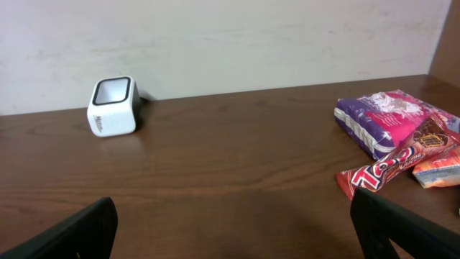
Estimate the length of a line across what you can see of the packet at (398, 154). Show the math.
True size ≈ 16.7 cm
Edge pixels: (340, 189), (446, 127)
Size in the image = √((446 - 340)² + (189 - 127)²) = 123 px
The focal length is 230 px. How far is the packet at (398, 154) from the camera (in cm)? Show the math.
Distance from the camera = focal length × true size / size in the image = 230 × 16.7 / 123 = 31.2 cm
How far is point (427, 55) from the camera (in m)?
0.58
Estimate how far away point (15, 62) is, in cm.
55.1
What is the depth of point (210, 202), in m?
0.31
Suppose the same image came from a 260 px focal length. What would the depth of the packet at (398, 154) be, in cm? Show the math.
Distance from the camera = focal length × true size / size in the image = 260 × 16.7 / 123 = 35.3 cm
